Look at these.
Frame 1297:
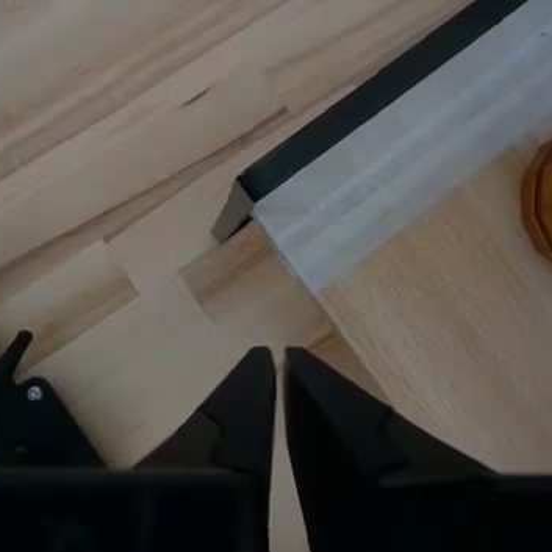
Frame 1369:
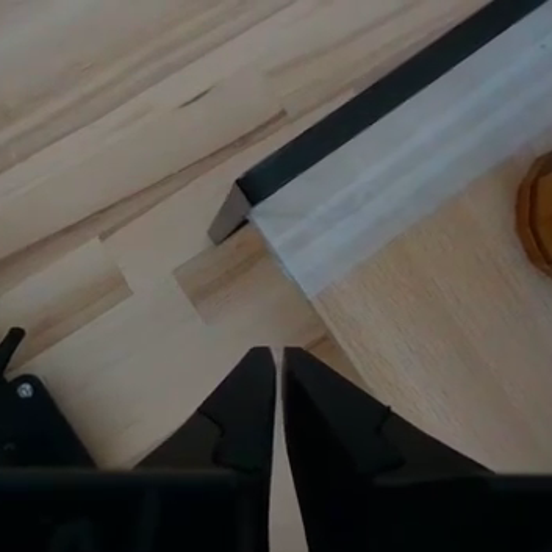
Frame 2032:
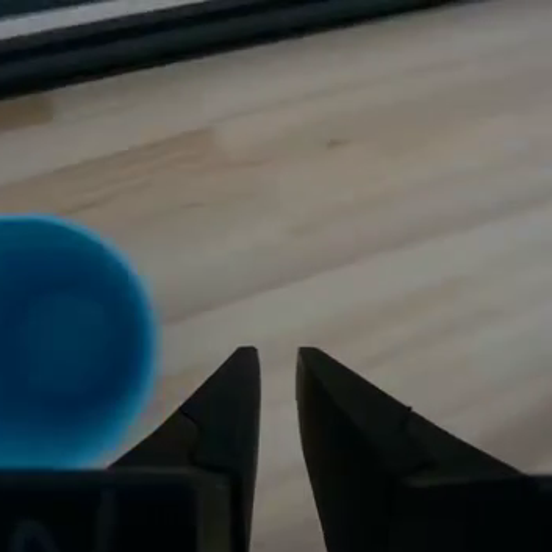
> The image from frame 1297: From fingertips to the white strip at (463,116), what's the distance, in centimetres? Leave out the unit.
16.1
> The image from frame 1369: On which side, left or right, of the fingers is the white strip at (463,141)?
right
